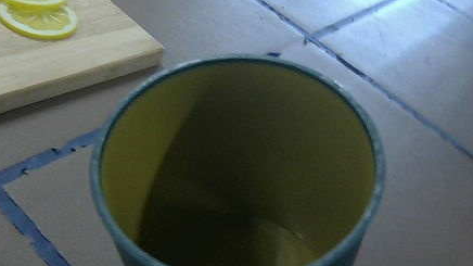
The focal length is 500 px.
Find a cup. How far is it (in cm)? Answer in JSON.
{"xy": [235, 263], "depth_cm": 19.1}
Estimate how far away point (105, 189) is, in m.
0.139
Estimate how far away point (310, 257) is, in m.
0.187
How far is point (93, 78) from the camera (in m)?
0.382
